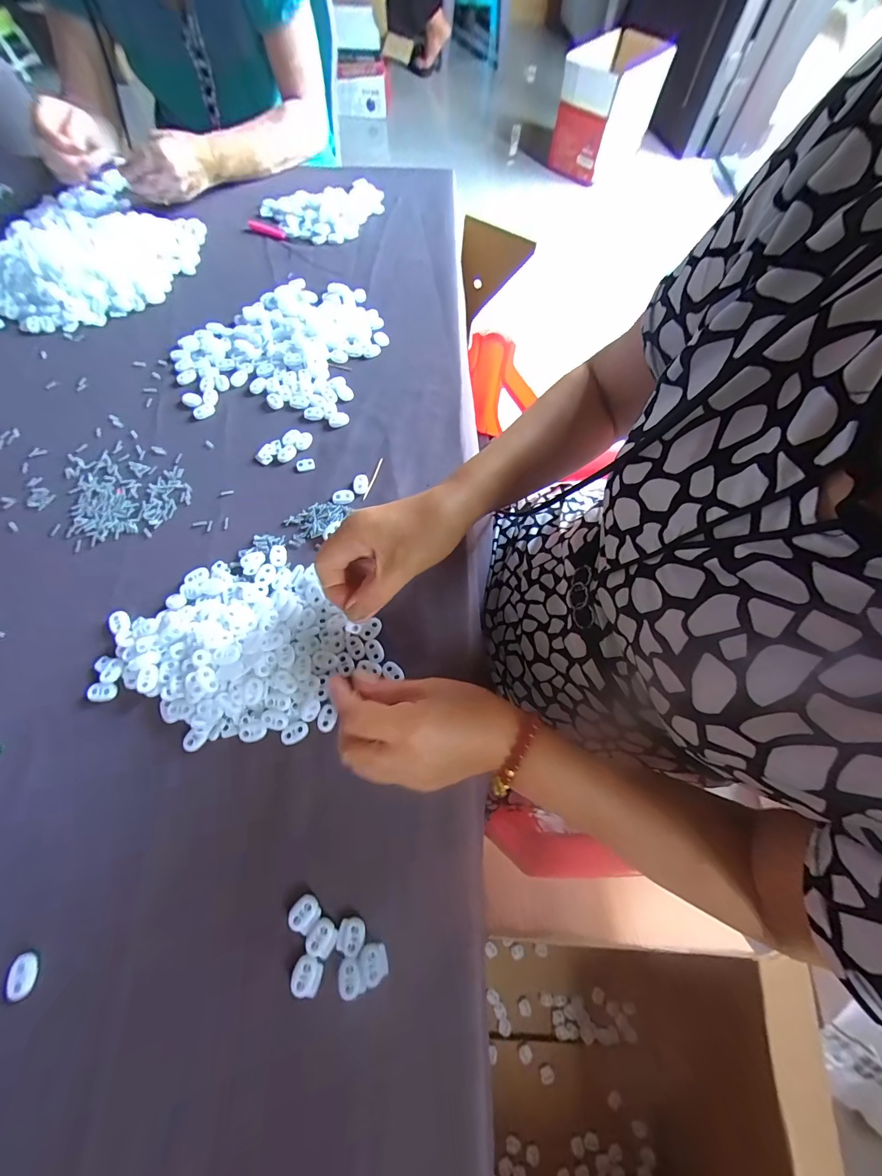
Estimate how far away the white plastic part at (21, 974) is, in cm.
26.8
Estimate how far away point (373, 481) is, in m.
0.43
